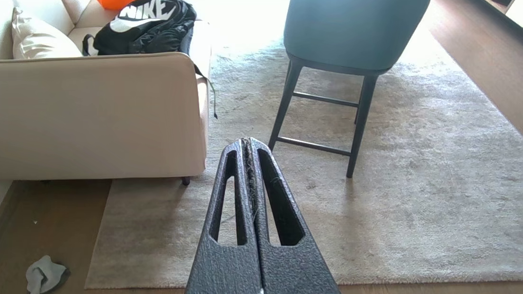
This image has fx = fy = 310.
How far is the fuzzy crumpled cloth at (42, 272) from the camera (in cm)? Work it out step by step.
Real span ~ 11.3 cm
Opposite edges: (36, 261), (52, 289)
Span in pixels = sqrt((52 - 36)**2 + (289 - 261)**2) = 32 px
Depth = focal length * real span / span in pixels = 310 * 11.3 / 32 = 109.5 cm
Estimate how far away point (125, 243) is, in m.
1.18
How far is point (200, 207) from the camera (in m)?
1.26
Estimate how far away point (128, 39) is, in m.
1.17
